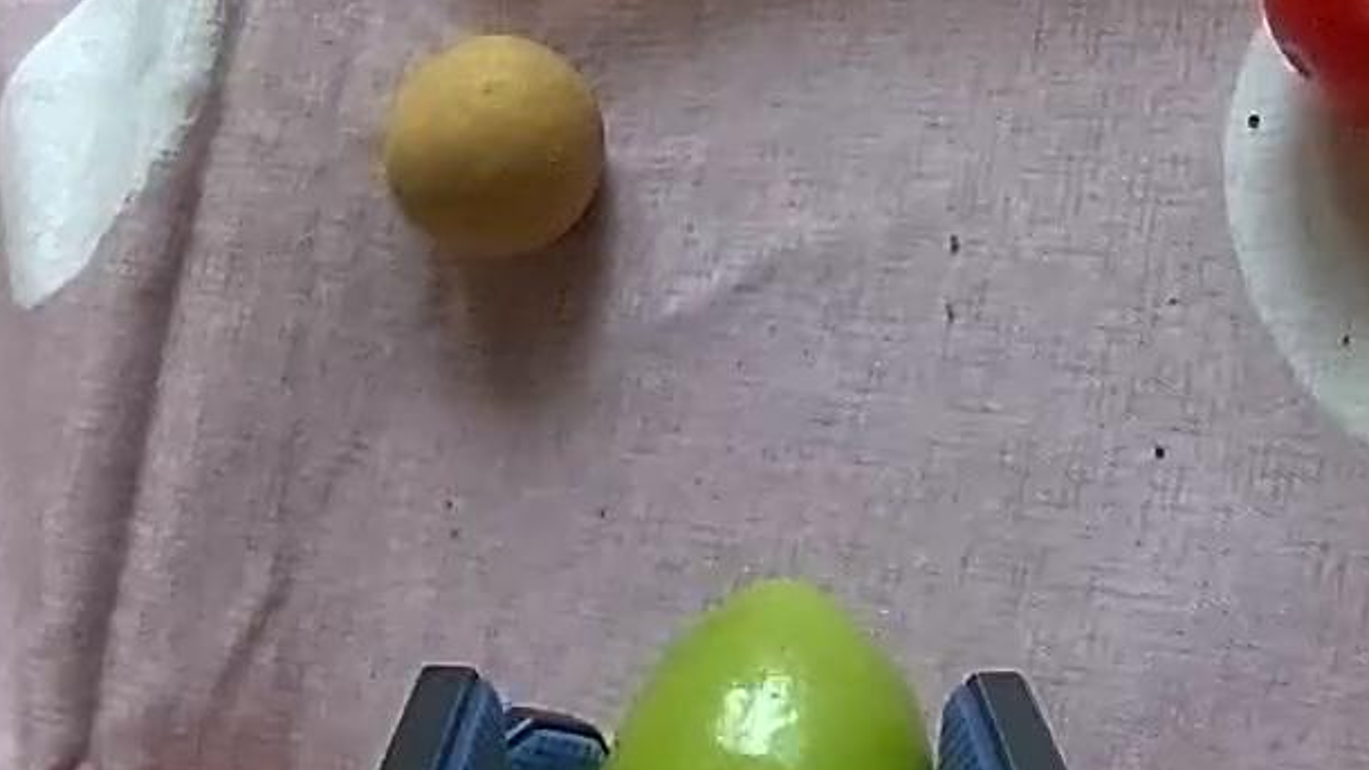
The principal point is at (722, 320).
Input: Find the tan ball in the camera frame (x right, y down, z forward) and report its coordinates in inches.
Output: [-1.0, -1.0, 6.2]
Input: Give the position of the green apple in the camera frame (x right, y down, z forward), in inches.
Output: [0.2, 1.3, 4.8]
